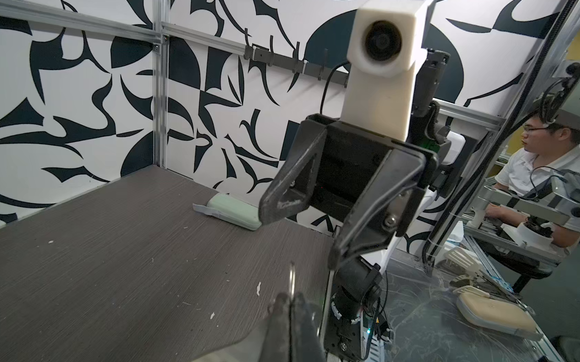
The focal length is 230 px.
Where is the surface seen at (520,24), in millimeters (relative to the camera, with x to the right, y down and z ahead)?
(524, -333, 515)

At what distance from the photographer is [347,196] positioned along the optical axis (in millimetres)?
182

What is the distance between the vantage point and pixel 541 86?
20.26 inches

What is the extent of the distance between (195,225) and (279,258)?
0.822 feet

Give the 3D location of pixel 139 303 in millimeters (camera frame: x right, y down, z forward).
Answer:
(-286, 217, 437)

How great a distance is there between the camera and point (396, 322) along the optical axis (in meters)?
0.539

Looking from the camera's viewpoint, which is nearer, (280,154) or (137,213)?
(137,213)

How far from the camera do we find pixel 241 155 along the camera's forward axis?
828 millimetres

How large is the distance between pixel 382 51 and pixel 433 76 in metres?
0.091

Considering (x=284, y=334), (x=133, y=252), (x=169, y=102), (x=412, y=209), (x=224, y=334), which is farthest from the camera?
(x=169, y=102)

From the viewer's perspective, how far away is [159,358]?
0.374 metres

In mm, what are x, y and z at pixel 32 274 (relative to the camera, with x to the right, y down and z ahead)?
(-484, 164, 433)

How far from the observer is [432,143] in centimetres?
24.5

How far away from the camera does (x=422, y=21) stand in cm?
12.0

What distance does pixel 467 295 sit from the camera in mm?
613

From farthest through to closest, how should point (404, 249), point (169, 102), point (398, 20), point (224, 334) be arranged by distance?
point (169, 102), point (404, 249), point (224, 334), point (398, 20)

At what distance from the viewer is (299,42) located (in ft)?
2.126

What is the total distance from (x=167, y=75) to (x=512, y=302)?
1249mm

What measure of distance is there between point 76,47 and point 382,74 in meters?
0.757

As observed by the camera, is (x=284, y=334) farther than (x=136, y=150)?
No

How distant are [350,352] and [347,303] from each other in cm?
8.0

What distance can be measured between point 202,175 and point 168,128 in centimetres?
20.6

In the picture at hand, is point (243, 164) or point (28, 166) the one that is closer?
point (28, 166)
